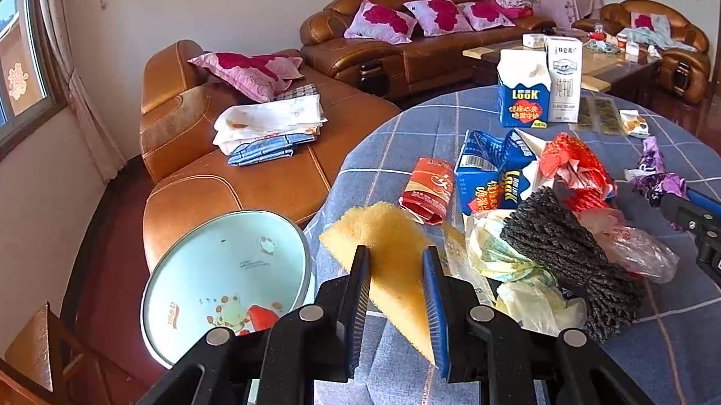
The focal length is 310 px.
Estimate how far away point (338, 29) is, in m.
2.195
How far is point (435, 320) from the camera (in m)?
0.081
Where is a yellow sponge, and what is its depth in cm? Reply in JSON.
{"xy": [382, 226], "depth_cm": 13.0}
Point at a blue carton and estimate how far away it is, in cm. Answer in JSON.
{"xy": [523, 76], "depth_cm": 39.5}
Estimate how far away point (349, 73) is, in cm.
183.4
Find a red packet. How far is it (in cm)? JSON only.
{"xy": [426, 195], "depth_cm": 29.9}
